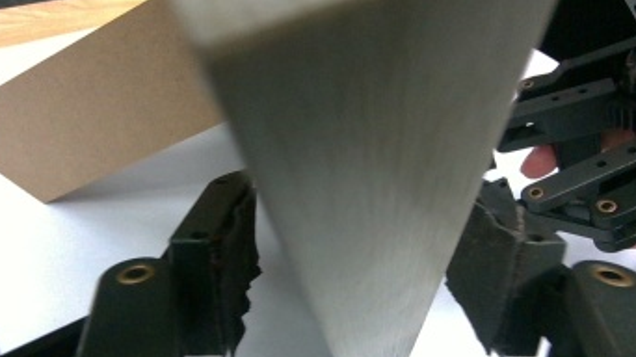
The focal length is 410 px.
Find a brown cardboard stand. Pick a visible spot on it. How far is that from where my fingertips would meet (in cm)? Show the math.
Where the fingertips would meet: at (345, 216), depth ≈ 11.4 cm
Brown cardboard stand: at (92, 114), depth ≈ 17.7 cm
Forward = object depth - fingertip depth = 17.7 - 11.4 = 6.3 cm
Right of the fingertips ≈ -10.6 cm
Down from the fingertips ≈ -4.1 cm
Straight-line distance = √(forward² + right² + down²) = √(6.3² + (-10.6)² + (-4.1)²) = 13.0 cm
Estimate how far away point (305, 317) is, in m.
0.208
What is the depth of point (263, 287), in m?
0.215
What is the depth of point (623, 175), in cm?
13.9
